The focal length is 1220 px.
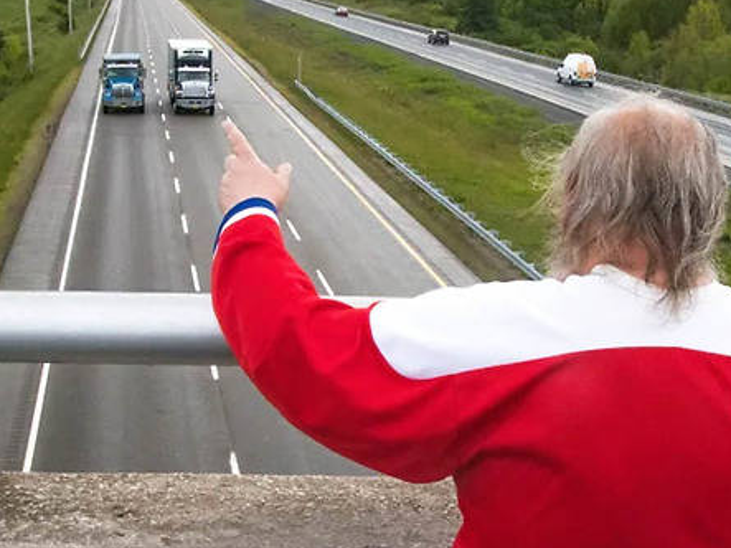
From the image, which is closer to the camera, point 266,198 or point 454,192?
point 266,198

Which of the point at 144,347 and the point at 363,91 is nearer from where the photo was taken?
the point at 144,347

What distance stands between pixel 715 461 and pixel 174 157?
3773 cm

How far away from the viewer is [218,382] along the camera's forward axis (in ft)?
60.7

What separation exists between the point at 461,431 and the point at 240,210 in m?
0.57

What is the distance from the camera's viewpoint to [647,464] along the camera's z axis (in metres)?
1.71

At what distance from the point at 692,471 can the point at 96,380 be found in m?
17.3

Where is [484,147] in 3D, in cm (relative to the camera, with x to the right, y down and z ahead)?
(327, -347, 3349)

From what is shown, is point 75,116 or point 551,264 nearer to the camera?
point 551,264

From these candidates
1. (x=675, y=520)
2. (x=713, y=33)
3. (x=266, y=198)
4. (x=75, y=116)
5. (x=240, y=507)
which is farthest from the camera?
(x=713, y=33)

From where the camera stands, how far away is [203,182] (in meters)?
35.1

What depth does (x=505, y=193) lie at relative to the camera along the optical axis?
25.5m

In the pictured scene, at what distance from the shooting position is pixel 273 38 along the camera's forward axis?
79728 millimetres

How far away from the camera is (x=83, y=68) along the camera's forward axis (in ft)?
205

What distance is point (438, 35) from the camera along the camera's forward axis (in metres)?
76.5

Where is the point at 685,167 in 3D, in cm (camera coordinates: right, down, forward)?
(48, -16, 181)

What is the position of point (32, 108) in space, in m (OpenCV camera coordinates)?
(-12.84, -6.40, 47.78)

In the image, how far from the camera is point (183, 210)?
103 feet

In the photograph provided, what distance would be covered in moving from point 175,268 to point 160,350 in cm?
2326

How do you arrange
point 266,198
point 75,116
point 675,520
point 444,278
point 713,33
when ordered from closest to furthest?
point 675,520 → point 266,198 → point 444,278 → point 75,116 → point 713,33

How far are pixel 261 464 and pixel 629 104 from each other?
1367 centimetres

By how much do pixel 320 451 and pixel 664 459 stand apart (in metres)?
13.9

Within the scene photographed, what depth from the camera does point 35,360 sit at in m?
2.44
